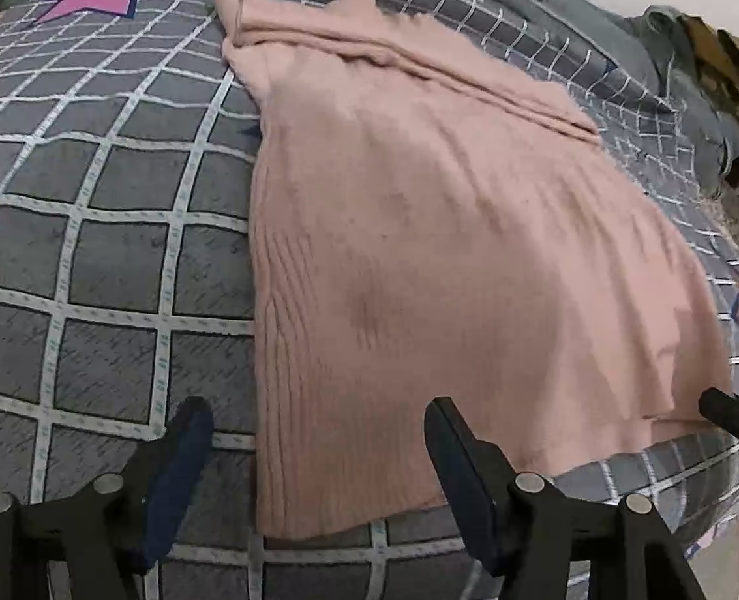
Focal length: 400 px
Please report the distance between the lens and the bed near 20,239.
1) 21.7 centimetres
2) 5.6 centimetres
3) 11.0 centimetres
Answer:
3
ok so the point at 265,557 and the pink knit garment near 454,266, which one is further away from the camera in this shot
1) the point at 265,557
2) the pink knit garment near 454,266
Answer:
2
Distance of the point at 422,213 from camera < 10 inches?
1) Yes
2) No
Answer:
1
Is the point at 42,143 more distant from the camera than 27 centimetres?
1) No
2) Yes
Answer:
1
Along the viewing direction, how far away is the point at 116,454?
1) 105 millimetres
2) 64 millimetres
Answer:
1
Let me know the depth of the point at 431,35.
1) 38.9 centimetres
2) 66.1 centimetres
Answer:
1
